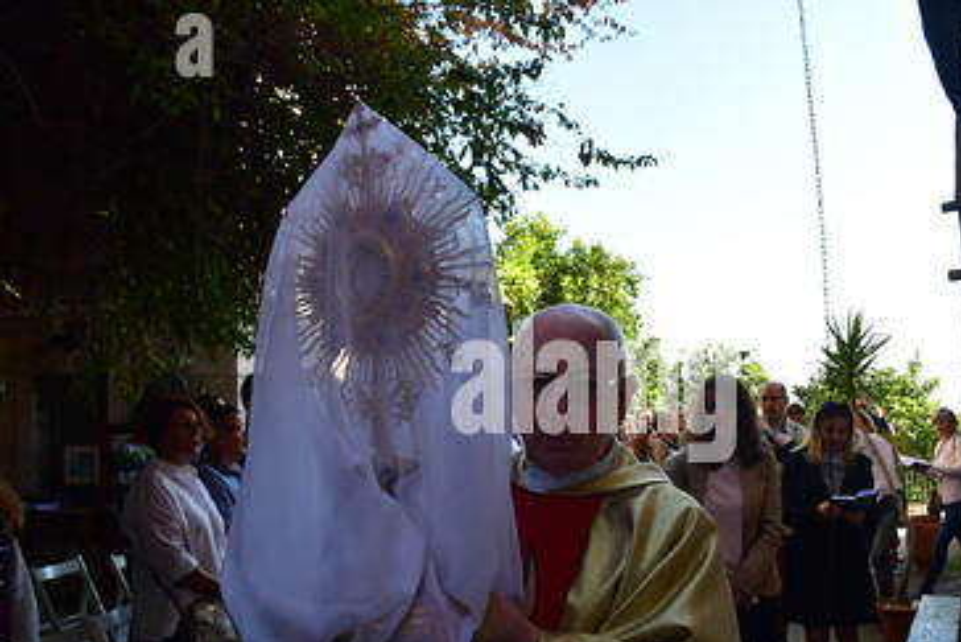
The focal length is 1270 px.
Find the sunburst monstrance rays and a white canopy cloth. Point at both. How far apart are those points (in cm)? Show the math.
Sunburst monstrance rays: pixel (386, 276), depth ≈ 199.9 cm
White canopy cloth: pixel (368, 453), depth ≈ 195.9 cm
Offset across the image ≈ 27.9 cm
Depth offset = 199.9 − 195.9 = 4.0 cm
Distance = √(offset across the image² + depth offset²) = √(27.9² + 4.0²) = 28.2 cm
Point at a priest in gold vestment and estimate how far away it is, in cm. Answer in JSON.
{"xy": [611, 614], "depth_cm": 227.9}
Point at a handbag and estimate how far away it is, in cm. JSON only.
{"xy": [209, 632], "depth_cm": 405.5}
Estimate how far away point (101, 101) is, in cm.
461.9
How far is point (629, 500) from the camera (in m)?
2.48
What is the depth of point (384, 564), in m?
1.88
